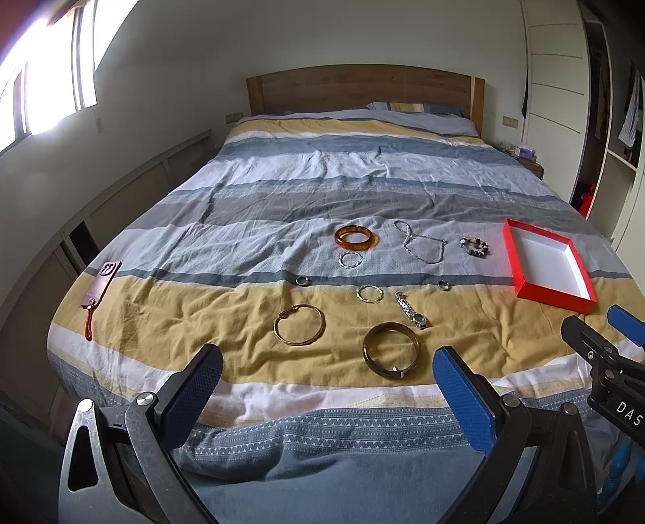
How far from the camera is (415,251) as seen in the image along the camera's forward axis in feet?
1.467

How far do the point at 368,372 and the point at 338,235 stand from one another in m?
0.289

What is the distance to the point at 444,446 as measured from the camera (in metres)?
0.177

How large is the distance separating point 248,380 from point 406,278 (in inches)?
11.24

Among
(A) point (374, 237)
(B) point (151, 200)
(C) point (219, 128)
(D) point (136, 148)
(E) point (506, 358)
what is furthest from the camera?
(C) point (219, 128)

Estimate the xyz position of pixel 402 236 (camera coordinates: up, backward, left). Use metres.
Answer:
(0.077, -0.484, -0.152)

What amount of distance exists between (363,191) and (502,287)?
1.427ft

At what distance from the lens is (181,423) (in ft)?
0.212

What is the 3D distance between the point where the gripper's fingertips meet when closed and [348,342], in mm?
188

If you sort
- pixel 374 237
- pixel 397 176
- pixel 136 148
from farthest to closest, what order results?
pixel 136 148, pixel 397 176, pixel 374 237

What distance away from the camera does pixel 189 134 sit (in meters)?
1.532

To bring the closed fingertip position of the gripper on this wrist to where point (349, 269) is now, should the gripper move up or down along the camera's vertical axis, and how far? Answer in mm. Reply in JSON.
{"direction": "up", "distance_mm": 43}

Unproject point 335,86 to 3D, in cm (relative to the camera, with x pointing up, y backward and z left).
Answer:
(140.1, -145.9, -5.9)

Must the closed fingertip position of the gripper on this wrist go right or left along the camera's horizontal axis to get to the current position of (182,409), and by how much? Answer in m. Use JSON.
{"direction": "left", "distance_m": 0.051}

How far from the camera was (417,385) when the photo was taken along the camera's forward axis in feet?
0.856

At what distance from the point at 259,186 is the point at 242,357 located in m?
0.576

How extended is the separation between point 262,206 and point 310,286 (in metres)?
0.328

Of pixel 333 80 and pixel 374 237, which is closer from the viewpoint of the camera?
pixel 374 237

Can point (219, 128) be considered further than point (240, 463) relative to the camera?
Yes

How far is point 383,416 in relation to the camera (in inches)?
8.28

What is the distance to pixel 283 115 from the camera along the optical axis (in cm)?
146.1

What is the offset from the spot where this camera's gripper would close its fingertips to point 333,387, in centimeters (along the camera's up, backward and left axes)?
(-9.6, -13.8, -0.7)

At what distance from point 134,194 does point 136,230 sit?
2.803 ft

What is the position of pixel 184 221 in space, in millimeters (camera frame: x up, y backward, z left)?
(148, -598, 399)

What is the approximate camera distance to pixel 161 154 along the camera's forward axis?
128.3cm

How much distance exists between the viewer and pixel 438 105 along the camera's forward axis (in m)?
1.395

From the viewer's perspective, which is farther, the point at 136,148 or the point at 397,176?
the point at 136,148
